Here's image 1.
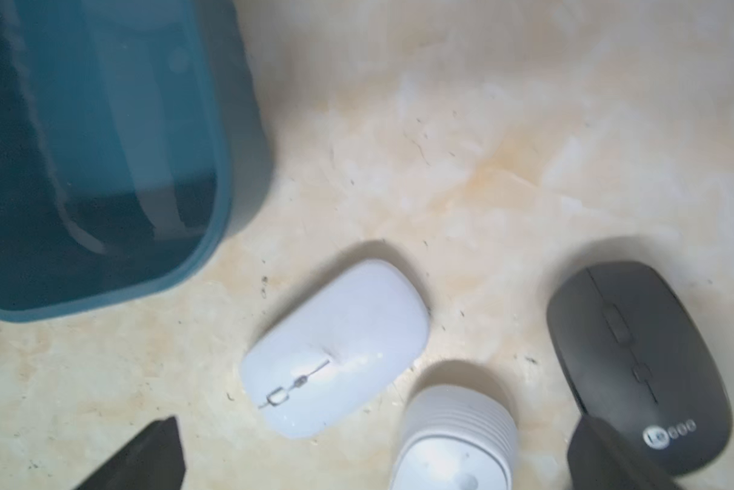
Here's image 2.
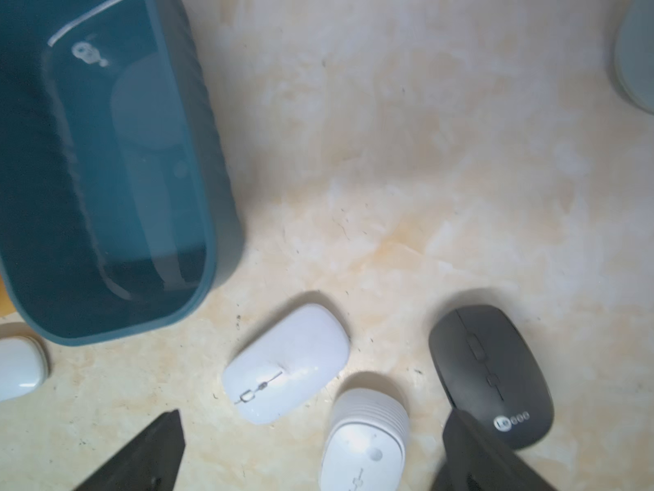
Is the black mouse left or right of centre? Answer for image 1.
right
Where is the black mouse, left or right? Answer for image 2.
right
